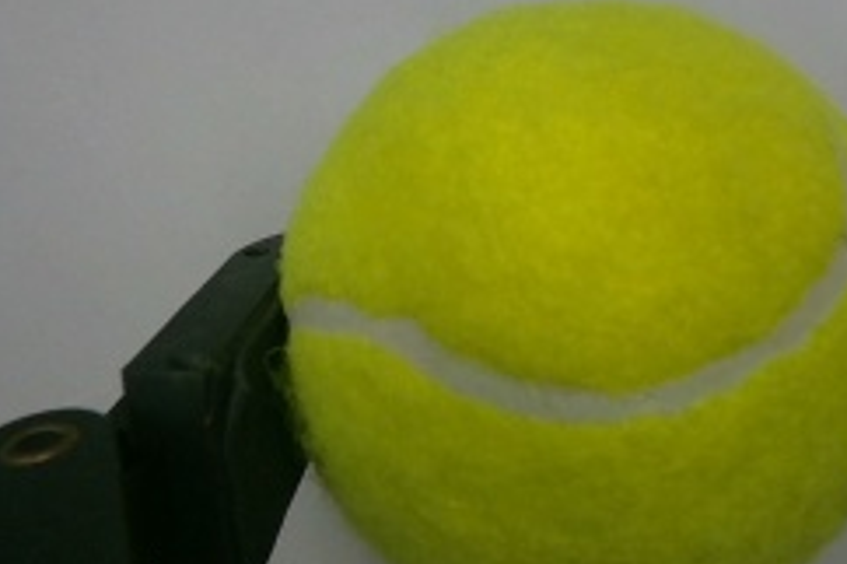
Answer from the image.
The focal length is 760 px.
> Verify: width of the tennis ball > 13 centimetres?
No.
> What distance is the tennis ball from the camera at (centimetres)? Digits only.
5.9
